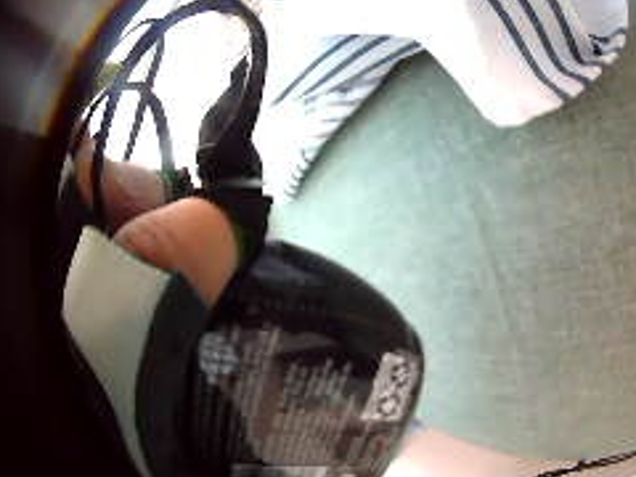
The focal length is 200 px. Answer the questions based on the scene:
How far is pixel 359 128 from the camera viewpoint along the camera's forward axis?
0.137m

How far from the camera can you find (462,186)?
8.3cm

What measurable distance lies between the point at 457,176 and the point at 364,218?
0.081 metres

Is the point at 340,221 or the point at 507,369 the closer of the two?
the point at 507,369

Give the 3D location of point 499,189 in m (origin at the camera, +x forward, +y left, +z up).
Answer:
(0.066, -0.083, 0.024)

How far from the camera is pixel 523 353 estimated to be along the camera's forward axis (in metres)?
0.064

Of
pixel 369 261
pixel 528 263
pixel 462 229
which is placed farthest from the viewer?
pixel 369 261

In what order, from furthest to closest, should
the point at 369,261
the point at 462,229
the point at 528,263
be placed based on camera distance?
1. the point at 369,261
2. the point at 462,229
3. the point at 528,263

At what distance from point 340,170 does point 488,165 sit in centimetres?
11.8

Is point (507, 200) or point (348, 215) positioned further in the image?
point (348, 215)

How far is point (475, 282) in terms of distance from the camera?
3.43 inches

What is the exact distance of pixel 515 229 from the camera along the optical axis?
0.208ft

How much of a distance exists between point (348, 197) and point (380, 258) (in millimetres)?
57

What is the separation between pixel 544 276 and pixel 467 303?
4.9cm

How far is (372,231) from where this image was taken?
0.152m

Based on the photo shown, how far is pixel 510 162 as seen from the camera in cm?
5.9

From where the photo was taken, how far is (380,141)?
12.3cm

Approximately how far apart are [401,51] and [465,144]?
6.3cm

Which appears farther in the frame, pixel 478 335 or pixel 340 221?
pixel 340 221

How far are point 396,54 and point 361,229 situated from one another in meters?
0.127

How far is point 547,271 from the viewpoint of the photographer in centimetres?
5.1

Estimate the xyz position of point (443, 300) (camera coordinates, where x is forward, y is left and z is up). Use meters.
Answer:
(0.109, -0.079, -0.042)

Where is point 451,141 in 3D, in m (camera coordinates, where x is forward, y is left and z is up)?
(0.081, -0.067, 0.052)
